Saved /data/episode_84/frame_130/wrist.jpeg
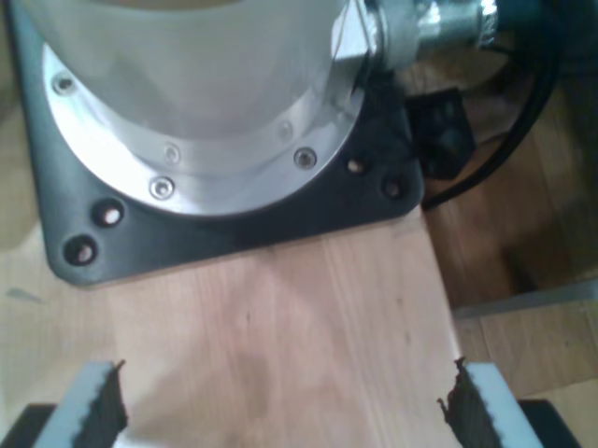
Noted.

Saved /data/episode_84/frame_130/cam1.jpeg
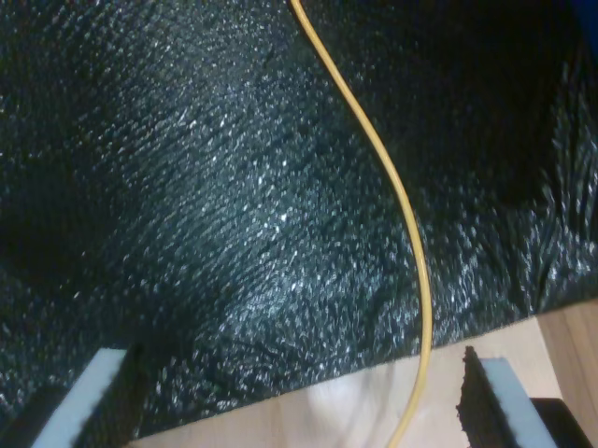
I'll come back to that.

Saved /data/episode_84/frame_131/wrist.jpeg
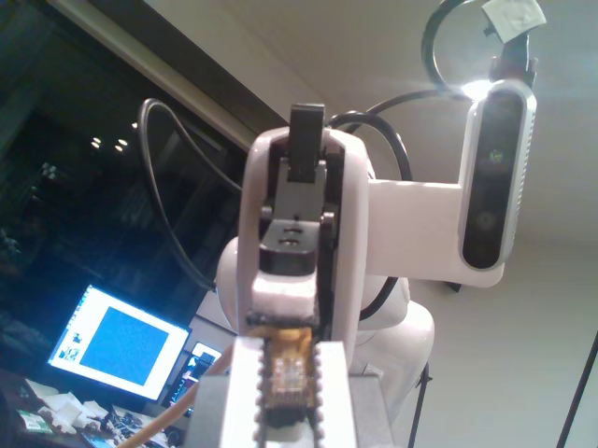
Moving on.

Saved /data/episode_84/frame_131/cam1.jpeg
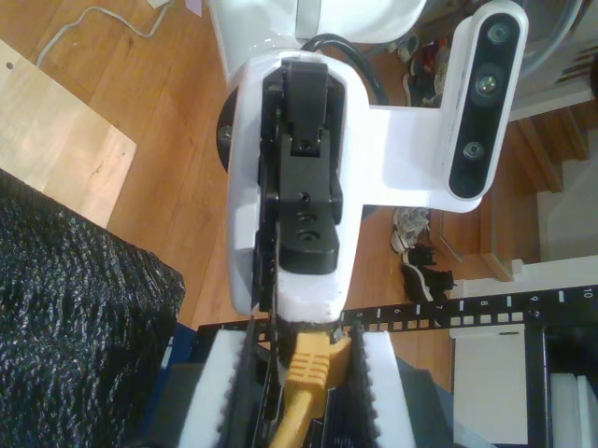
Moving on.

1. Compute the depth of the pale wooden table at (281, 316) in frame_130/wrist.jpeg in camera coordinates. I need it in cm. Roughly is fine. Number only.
22
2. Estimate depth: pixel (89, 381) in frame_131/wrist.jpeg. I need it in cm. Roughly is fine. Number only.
185
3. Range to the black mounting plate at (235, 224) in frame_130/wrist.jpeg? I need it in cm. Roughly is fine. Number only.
22
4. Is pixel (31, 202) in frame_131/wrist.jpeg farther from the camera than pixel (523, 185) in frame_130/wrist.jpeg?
yes
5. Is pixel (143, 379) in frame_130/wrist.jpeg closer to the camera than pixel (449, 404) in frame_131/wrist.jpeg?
yes
